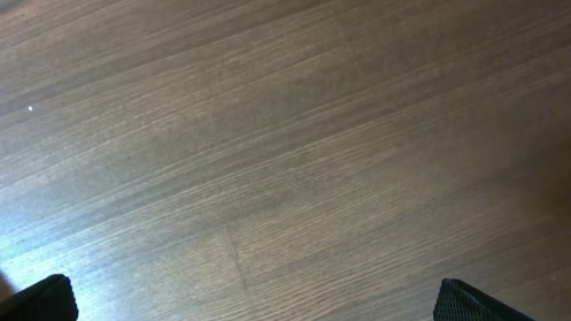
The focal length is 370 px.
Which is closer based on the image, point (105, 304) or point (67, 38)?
point (105, 304)

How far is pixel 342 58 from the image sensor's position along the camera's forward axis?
34.6 cm

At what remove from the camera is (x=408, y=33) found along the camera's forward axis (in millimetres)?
349

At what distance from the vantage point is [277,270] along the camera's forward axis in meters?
0.324

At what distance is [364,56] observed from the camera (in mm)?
346

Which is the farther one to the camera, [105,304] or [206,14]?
[206,14]

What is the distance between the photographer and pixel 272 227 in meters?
0.328

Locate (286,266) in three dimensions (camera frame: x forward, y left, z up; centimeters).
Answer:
(32.5, 0.0, -9.2)

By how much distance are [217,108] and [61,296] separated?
267 mm

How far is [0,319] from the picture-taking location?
0.065 meters

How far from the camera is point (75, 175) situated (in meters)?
0.330

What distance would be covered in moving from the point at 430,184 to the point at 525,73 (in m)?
0.133

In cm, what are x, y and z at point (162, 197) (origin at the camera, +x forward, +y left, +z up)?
(33.0, 11.2, -3.3)

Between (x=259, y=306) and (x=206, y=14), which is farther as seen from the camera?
(x=206, y=14)

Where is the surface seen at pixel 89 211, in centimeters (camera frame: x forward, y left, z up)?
(32.7, 18.0, -4.6)

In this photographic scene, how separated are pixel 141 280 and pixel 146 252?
0.080 ft

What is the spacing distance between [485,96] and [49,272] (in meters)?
0.422

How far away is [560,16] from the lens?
35.2 centimetres

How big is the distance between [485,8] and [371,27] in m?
0.104

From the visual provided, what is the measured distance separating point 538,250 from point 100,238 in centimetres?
38.0

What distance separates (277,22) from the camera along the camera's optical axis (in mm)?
349
